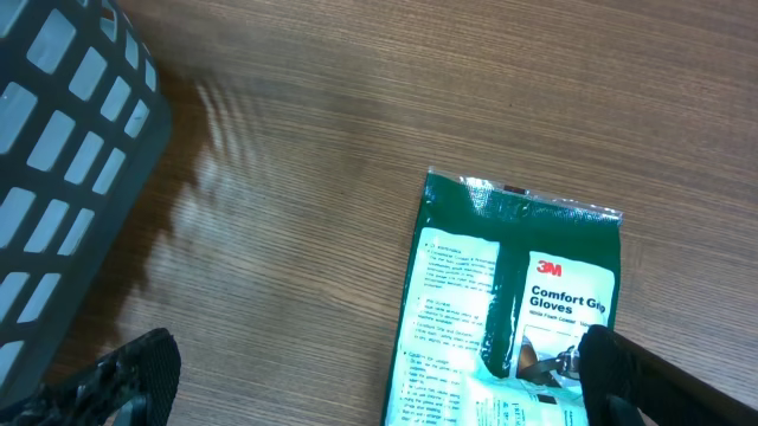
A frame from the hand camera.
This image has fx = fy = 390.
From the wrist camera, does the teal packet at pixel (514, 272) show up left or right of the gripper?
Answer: right
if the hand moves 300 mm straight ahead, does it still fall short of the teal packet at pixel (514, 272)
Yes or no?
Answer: no
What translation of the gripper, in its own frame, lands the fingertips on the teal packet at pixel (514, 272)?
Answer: right 87 mm, down 70 mm and forward 134 mm
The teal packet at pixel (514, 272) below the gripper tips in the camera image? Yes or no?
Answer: no
